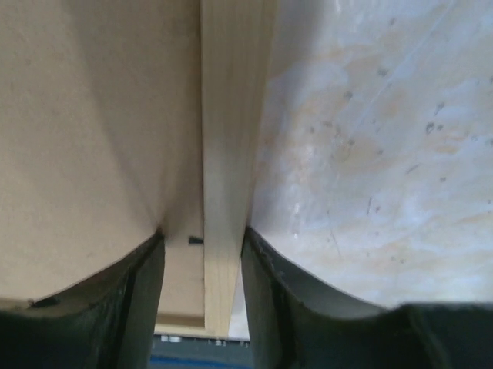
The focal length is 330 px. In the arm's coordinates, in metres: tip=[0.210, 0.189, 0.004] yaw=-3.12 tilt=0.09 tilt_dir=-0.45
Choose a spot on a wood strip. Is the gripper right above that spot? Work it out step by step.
Wood strip: pixel (237, 22)
Where the gripper would land: (198, 232)
Gap right in the image ≈ 0.010 m
Gap up in the image ≈ 0.095 m
Image right, in the arm's axes = (cos(yaw), sin(yaw)) = (cos(-3.12), sin(-3.12)) = (-1.000, -0.022)
Image up, in the arm's axes = (-sin(yaw), cos(yaw)) = (0.022, -1.000)
Move = gap right × image right + gap up × image up = 0.010 × (-1.000, -0.022) + 0.095 × (0.022, -1.000) = (-0.008, -0.095) m
Goal = tip + move = (0.210, 0.189) + (-0.008, -0.095) = (0.202, 0.094) m
Length of the move = √((-0.008)² + (-0.095)²) = 0.095 m
Lined up (within 0.02 m)? 0.095 ≥ 0.02, so no
